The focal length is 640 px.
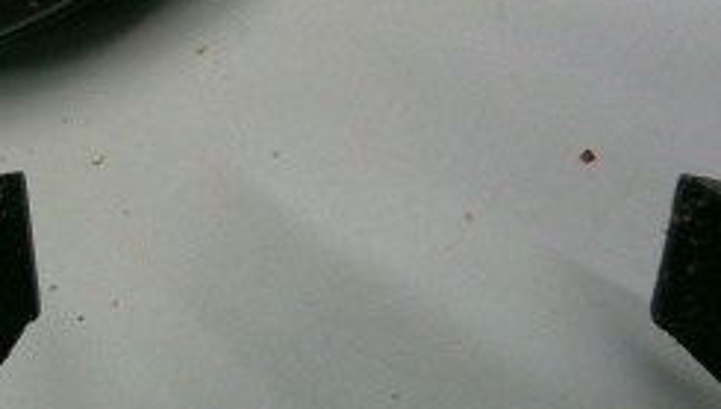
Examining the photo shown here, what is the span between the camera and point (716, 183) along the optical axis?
8.5 centimetres

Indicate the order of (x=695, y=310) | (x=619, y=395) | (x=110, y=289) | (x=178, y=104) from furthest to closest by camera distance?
(x=178, y=104)
(x=110, y=289)
(x=619, y=395)
(x=695, y=310)

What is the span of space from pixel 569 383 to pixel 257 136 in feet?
0.264

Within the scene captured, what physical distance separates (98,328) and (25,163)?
53 millimetres

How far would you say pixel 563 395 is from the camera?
0.365 feet

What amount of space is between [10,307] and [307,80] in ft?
0.297

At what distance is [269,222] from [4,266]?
6.2cm

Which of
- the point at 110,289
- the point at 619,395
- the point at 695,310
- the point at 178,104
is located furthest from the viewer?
the point at 178,104

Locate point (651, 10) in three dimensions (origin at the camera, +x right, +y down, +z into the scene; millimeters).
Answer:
(65, -44, 148)

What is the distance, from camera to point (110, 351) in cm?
12.5

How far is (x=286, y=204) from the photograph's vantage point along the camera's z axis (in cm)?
13.6

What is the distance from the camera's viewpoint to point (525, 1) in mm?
155

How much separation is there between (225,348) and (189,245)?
24 mm

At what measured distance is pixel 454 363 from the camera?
0.380ft

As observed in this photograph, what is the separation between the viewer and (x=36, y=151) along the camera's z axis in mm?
153

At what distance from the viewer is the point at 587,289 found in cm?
11.9

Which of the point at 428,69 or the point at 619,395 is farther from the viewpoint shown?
the point at 428,69

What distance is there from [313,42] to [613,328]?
9.2 cm

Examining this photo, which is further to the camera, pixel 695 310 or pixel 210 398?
pixel 210 398

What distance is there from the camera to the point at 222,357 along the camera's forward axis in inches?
4.78

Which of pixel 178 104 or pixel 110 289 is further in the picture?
pixel 178 104

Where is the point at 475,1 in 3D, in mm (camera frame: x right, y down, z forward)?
(28, -50, 157)

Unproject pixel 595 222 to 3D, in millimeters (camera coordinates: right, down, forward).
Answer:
(43, 3, 125)
